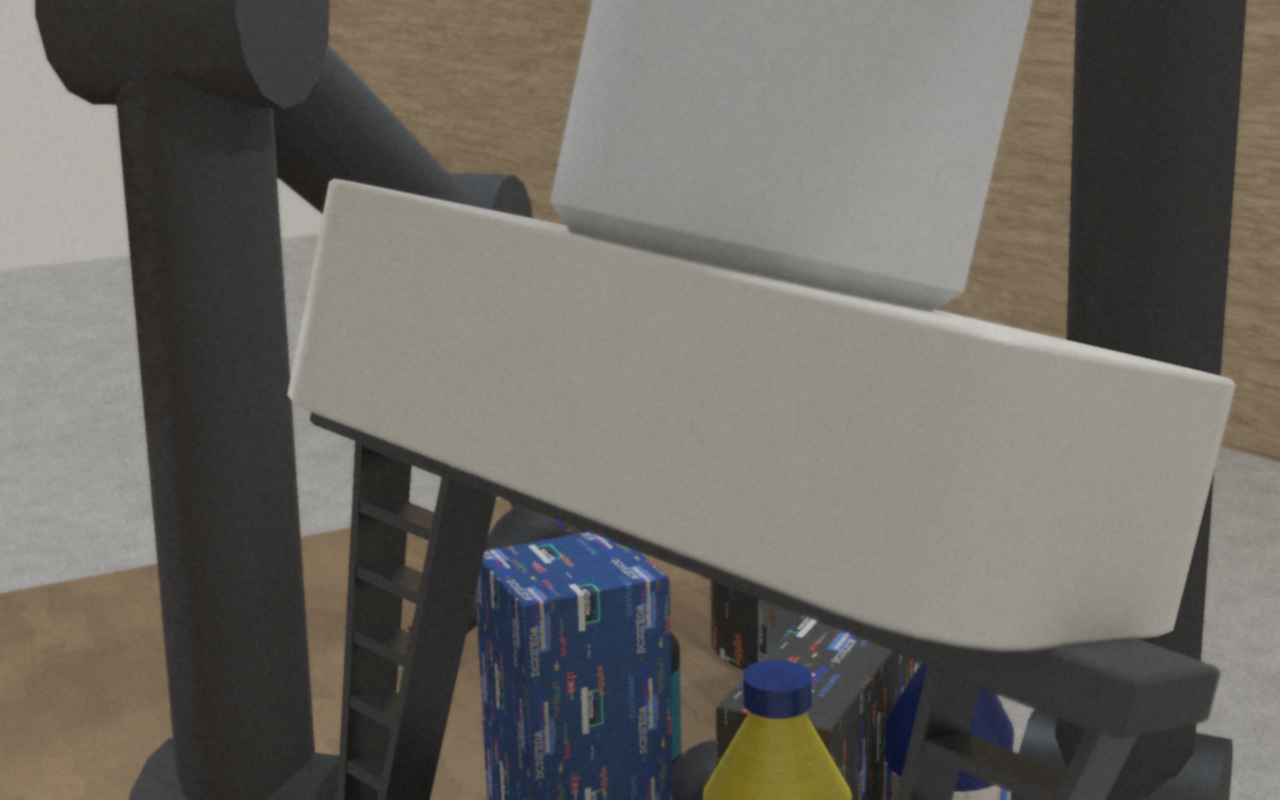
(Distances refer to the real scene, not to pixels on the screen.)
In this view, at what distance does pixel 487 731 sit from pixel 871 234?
0.726 meters

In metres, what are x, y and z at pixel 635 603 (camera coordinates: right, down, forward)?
(-0.002, 0.097, 0.814)

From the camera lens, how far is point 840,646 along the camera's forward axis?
0.870 meters

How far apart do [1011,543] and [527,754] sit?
0.684m

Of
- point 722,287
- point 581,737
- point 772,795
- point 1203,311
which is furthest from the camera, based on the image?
point 581,737

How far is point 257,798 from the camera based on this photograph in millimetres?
750

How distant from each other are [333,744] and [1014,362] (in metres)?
0.987

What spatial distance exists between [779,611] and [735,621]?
15.7 cm

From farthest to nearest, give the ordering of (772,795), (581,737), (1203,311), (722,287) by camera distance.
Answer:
(581,737), (772,795), (1203,311), (722,287)

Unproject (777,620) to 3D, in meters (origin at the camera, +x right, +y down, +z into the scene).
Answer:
(0.081, 0.130, 1.008)

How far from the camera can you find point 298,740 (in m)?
0.760

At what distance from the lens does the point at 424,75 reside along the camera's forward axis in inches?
207.91

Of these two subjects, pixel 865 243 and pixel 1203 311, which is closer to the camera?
pixel 865 243

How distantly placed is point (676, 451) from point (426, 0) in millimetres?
5200

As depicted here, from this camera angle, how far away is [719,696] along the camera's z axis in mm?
1137

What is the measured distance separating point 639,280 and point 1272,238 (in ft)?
10.643

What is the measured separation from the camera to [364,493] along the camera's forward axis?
0.238 m

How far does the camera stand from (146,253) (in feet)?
2.266

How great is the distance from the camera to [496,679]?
2.772 ft

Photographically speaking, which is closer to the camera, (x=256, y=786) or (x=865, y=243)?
(x=865, y=243)

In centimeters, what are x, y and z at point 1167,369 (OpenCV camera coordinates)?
(5.2, -0.3, 16.8)

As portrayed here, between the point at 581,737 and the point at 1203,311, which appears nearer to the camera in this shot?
the point at 1203,311

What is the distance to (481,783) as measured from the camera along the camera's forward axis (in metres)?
1.037
